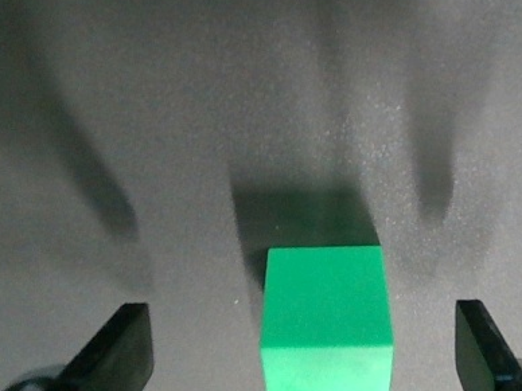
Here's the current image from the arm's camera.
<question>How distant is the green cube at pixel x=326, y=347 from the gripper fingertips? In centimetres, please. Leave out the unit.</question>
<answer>3.4</answer>
